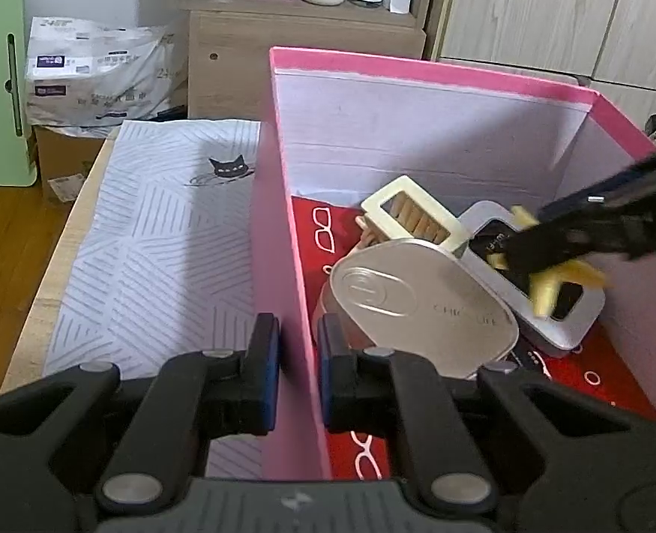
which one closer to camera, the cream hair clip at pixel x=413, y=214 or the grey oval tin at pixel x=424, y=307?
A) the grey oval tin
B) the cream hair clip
A
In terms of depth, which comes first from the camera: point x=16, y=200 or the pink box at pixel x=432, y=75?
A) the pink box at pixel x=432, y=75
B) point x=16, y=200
A
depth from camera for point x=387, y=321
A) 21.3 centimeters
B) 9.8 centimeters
A
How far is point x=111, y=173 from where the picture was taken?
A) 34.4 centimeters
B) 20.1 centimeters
A
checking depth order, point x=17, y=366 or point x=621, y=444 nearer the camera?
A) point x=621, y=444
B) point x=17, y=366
A
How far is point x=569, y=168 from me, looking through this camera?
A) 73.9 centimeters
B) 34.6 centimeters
B
